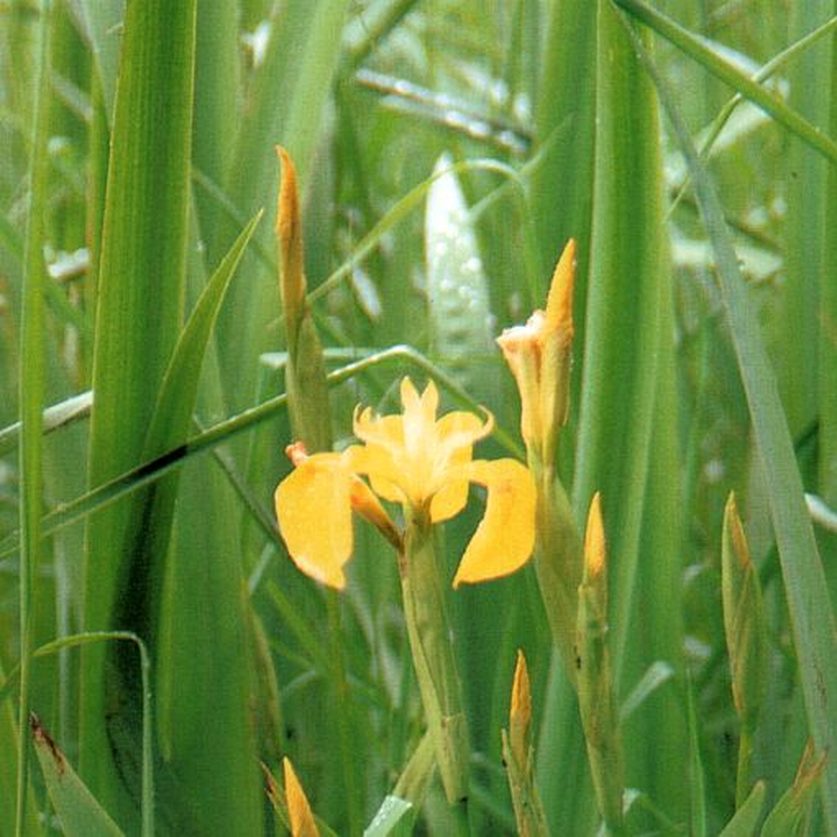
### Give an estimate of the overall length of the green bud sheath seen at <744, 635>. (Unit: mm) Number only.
106

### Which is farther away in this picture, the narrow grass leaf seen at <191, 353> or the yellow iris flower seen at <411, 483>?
narrow grass leaf

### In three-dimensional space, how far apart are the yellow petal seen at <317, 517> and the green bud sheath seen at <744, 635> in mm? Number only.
171

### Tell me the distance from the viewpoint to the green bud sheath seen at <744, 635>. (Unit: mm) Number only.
737

